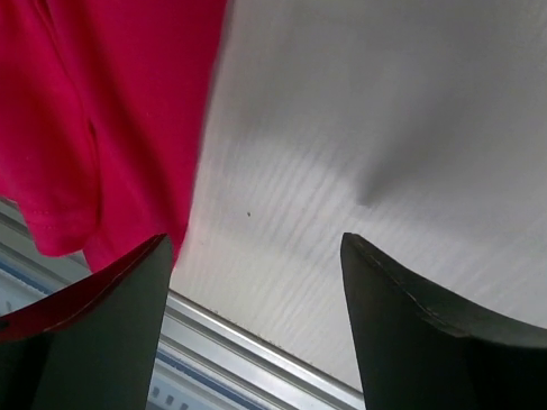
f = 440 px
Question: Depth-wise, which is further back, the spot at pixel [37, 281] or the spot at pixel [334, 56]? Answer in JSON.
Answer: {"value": "spot at pixel [37, 281]"}

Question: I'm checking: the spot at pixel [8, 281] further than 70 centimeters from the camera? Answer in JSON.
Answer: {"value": false}

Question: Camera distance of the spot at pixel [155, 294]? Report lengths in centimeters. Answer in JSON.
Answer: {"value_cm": 12.7}

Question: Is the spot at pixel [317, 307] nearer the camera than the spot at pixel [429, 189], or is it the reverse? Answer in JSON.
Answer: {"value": "spot at pixel [429, 189]"}

